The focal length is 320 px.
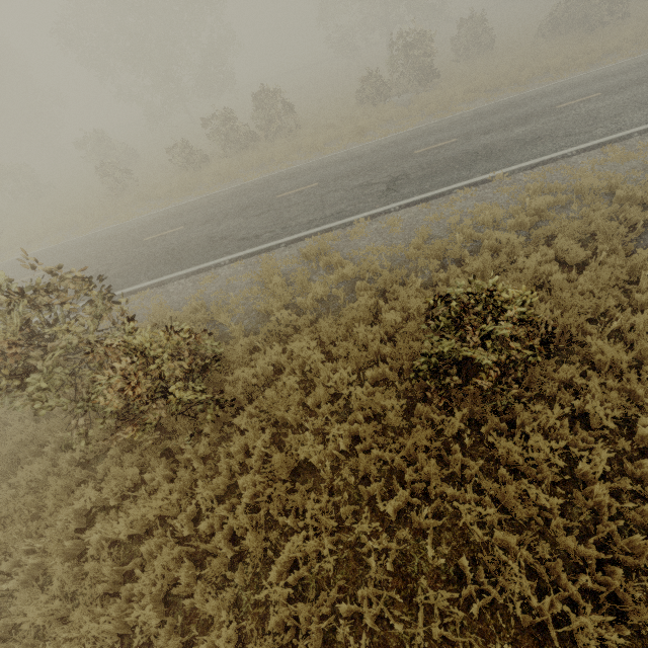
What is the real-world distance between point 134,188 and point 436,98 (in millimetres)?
19459

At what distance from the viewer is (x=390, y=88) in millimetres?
21281

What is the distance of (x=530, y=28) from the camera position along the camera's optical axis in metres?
26.3

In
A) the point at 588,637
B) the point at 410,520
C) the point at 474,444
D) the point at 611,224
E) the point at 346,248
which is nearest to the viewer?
the point at 588,637

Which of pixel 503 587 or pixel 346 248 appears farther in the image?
pixel 346 248

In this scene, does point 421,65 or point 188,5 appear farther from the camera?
point 188,5

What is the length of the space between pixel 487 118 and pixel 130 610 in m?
18.5

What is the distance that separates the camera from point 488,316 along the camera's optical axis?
4.71 metres

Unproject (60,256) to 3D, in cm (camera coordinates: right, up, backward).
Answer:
(-1188, 303, -1459)

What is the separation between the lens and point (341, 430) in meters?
5.43

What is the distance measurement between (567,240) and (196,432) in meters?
9.12

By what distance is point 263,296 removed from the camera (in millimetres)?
8953

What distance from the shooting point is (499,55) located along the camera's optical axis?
22.7m

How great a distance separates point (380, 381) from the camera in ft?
20.6

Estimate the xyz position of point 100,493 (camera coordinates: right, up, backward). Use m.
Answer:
(-4.09, -3.11, -5.94)

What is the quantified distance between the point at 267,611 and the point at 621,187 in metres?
11.7

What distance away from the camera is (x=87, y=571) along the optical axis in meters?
5.07

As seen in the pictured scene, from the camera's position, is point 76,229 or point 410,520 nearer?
point 410,520

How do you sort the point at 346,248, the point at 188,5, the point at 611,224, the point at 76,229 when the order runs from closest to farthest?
1. the point at 611,224
2. the point at 346,248
3. the point at 76,229
4. the point at 188,5

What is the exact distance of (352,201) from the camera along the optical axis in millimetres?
11359

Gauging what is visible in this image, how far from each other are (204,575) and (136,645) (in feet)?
3.13
